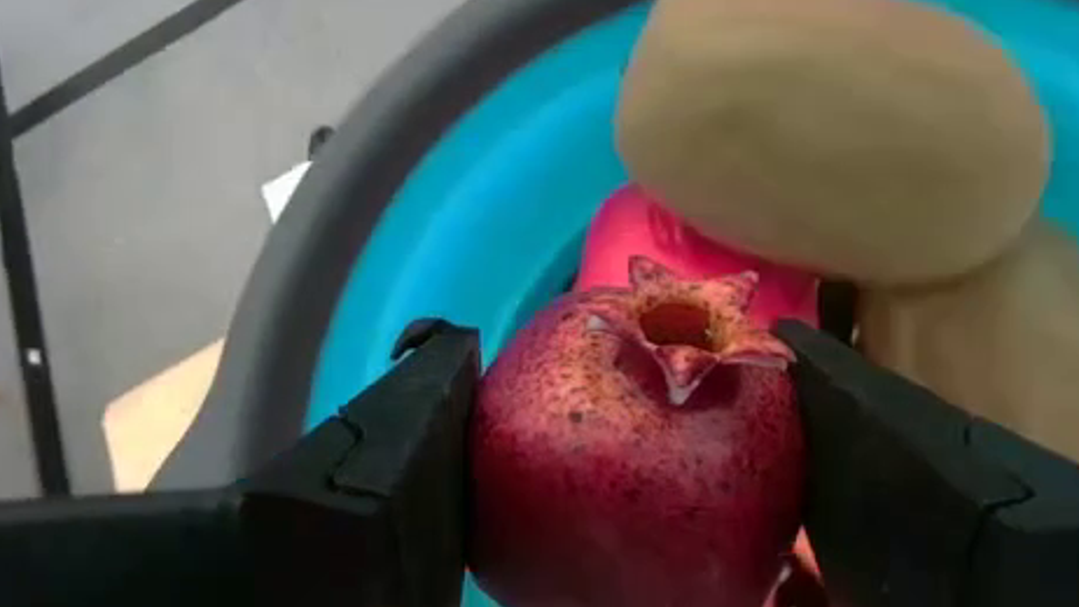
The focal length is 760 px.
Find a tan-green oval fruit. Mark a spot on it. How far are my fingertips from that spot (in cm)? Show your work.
Where the fingertips would meet: pixel (629, 347), depth ≈ 11.0 cm
Tan-green oval fruit: pixel (830, 122), depth ≈ 11.4 cm
Forward = object depth - fingertip depth = 11.4 - 11.0 = 0.4 cm
Right of the fingertips ≈ 3.1 cm
Down from the fingertips ≈ -3.3 cm
Distance = √(forward² + right² + down²) = √(0.4² + 3.1² + (-3.3)²) = 4.5 cm
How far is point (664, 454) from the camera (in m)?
0.079
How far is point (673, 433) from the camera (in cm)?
8.0
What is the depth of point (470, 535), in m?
0.085
